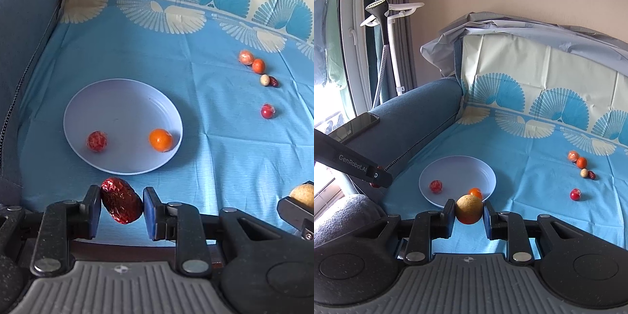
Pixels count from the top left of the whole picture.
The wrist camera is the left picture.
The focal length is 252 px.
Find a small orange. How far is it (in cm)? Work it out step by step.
Pixel: (160, 139)
Endpoints: (156, 129), (167, 151)
Size in the image = sqrt((167 - 156)^2 + (151 - 129)^2) = 25 px
Real size ≈ 4.1 cm
Distance = focal length * real size / size in the image = 252 * 4.1 / 25 = 41.3 cm
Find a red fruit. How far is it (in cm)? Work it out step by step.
Pixel: (97, 141)
Endpoints: (87, 138), (107, 144)
Size in the image = sqrt((107 - 87)^2 + (144 - 138)^2) = 21 px
Real size ≈ 3.2 cm
Distance = focal length * real size / size in the image = 252 * 3.2 / 21 = 38.4 cm
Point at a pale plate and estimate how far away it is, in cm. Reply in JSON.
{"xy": [124, 98], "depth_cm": 46.7}
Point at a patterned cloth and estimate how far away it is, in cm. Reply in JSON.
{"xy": [232, 149], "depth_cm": 43.3}
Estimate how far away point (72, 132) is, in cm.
40.0
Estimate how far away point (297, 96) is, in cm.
54.6
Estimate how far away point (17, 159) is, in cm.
36.1
